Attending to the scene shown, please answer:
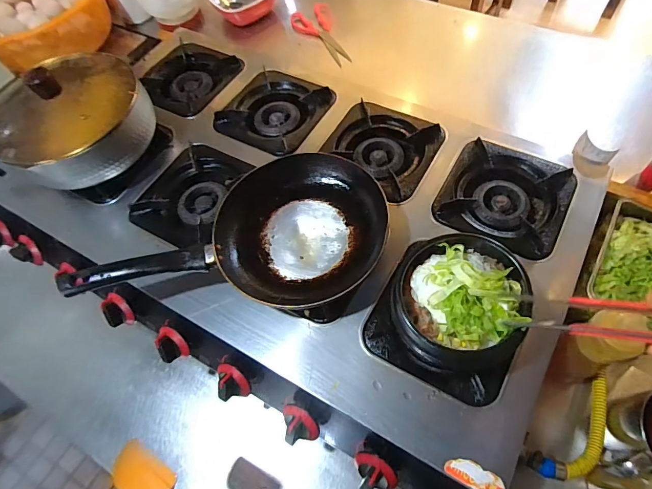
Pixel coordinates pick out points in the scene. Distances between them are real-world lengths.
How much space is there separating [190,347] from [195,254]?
6.01 inches

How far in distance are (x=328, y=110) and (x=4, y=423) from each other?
2.05m

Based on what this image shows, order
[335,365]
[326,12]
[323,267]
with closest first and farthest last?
[335,365] < [323,267] < [326,12]

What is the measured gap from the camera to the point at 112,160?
24.34 inches

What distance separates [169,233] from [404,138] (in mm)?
430

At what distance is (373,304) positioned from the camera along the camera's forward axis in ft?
1.66

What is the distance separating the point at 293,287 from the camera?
20.28 inches

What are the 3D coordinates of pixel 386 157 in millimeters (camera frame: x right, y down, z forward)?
(108, -150, 654)

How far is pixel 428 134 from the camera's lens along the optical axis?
641 mm

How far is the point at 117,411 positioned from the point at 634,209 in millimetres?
923

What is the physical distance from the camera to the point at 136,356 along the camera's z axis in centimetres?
67.7

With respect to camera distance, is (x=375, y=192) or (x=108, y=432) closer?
(x=375, y=192)

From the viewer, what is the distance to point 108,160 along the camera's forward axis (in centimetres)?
61.4

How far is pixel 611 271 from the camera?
548 millimetres

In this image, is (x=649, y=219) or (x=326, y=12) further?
(x=326, y=12)

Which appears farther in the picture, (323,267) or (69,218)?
(69,218)

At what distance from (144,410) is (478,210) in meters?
0.63

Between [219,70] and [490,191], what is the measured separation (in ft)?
1.93

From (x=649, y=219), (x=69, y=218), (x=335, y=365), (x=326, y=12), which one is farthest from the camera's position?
(x=326, y=12)

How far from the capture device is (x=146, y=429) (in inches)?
24.11

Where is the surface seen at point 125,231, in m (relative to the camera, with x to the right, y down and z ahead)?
(-0.372, -0.023, 0.744)

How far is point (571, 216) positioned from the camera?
0.53 metres

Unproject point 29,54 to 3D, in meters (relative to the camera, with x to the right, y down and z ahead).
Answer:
(-0.591, -0.381, 0.828)
